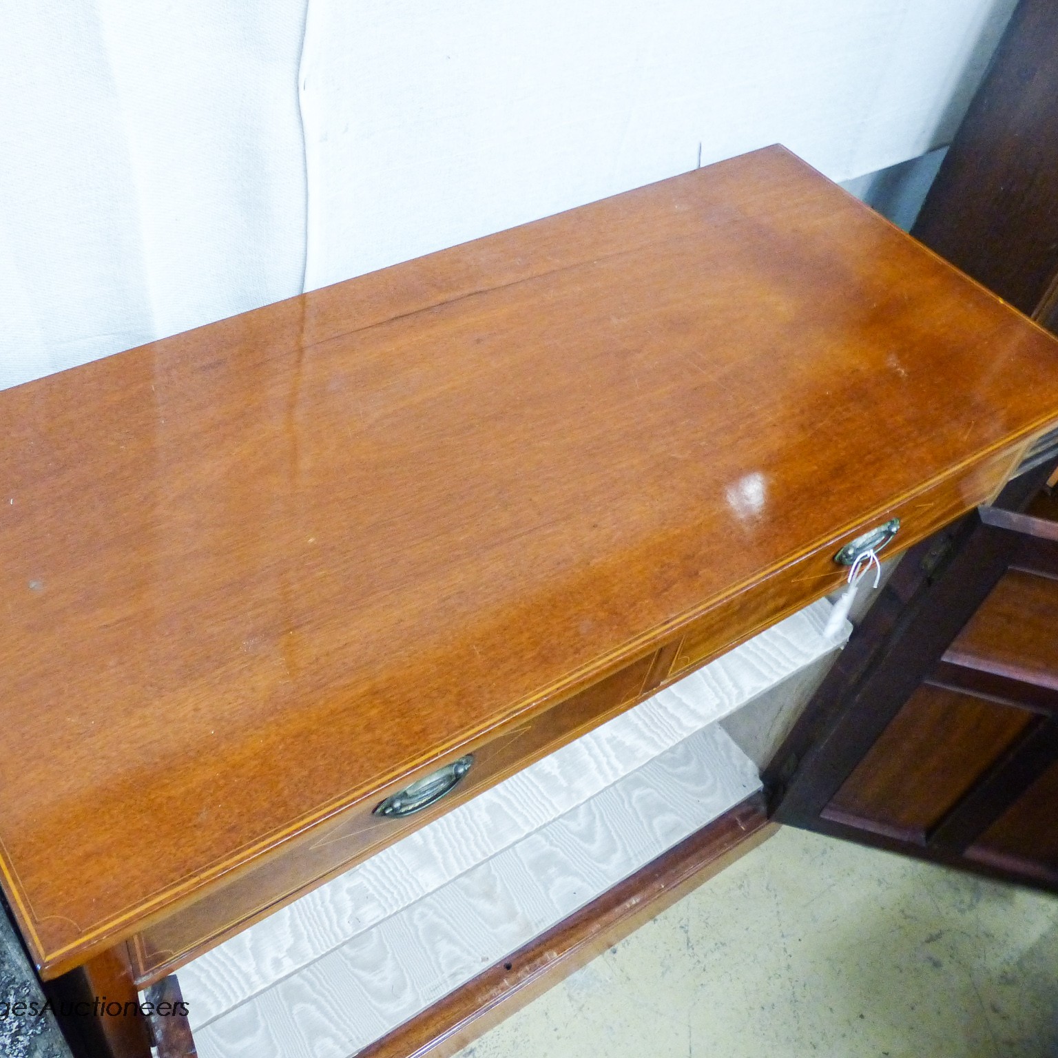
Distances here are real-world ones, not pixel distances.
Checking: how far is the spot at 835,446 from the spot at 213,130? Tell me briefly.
Roughly 2ft.
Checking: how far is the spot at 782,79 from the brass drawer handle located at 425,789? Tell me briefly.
Roughly 3ft.
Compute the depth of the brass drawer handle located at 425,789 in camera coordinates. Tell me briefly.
It's about 4ft away.
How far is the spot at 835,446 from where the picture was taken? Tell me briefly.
About 4ft.
